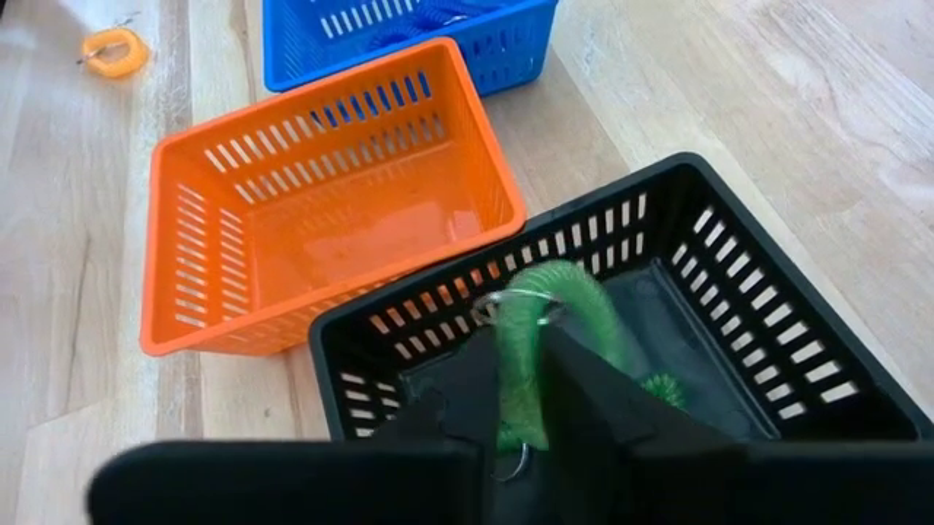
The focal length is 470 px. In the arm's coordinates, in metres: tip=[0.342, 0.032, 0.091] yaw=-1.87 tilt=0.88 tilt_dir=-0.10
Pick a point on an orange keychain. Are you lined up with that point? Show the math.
Orange keychain: at (118, 67)
Going straight down, the gripper lands at: (547, 411)
Error right in the picture: about -0.294 m
Error up in the picture: about 0.256 m
Picture right, in the arm's axes = (cos(yaw), sin(yaw)) = (cos(-1.87), sin(-1.87)) = (-0.295, -0.956)
Picture up, in the arm's axes = (-sin(yaw), cos(yaw)) = (0.956, -0.295)
Move = error right * picture right + error up * picture up = -0.294 * (-0.295, -0.956) + 0.256 * (0.956, -0.295) = (0.331, 0.206) m
Target = tip + move = (0.342, 0.032) + (0.331, 0.206) = (0.673, 0.238) m
Length of the move = sqrt(0.331^2 + 0.206^2) = 0.390 m
Lined up (within 0.02 m)? 0.390 >= 0.02, so no
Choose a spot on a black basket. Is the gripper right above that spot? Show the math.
Black basket: at (663, 223)
Going straight down, the gripper lands at: (547, 411)
Error right in the picture: about 0.053 m
Error up in the picture: about 0.067 m
Picture right, in the arm's axes = (cos(yaw), sin(yaw)) = (cos(-1.87), sin(-1.87)) = (-0.295, -0.956)
Picture up, in the arm's axes = (-sin(yaw), cos(yaw)) = (0.956, -0.295)
Move = error right * picture right + error up * picture up = 0.053 * (-0.295, -0.956) + 0.067 * (0.956, -0.295) = (0.048, -0.070) m
Target = tip + move = (0.342, 0.032) + (0.048, -0.070) = (0.390, -0.038) m
Length of the move = sqrt(0.048^2 + (-0.070)^2) = 0.085 m
Lined up (within 0.02 m)? 0.085 >= 0.02, so no
